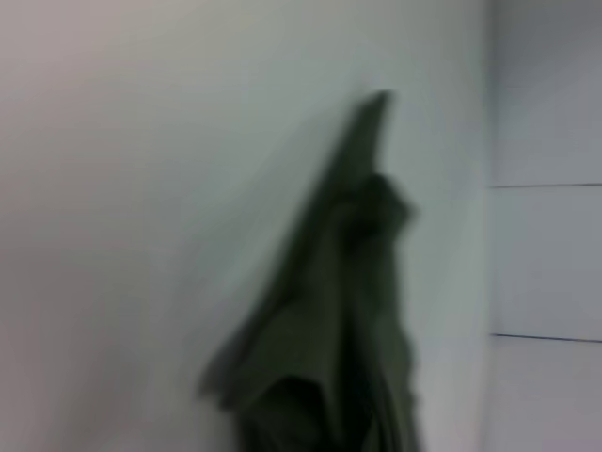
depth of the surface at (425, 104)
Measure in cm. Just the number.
52.6
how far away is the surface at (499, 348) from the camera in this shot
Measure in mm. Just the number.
1199
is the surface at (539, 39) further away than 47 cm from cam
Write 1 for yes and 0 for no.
1
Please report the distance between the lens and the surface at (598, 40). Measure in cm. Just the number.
81.6
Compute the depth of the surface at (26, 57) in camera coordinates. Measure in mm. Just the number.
113
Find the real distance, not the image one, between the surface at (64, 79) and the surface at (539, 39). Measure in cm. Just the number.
85.9
